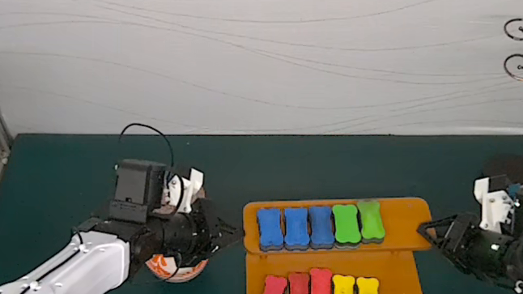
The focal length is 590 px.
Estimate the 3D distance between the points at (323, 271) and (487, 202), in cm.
29.5
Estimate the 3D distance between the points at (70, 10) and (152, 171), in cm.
43.9
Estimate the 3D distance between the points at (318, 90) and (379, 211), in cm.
37.5
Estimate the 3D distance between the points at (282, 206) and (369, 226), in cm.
13.5
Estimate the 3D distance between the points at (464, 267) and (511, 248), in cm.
8.1
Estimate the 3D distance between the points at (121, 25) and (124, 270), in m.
0.555
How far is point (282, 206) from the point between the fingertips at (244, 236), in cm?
7.5
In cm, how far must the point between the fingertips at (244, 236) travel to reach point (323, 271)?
18.1
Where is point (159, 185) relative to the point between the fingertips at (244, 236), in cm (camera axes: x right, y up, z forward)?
-10.6, 7.5, -13.0
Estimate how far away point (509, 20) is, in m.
0.939
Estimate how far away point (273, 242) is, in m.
0.880
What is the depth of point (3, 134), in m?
1.231
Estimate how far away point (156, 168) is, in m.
0.770
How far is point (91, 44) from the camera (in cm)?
108.5
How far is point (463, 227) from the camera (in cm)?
81.9
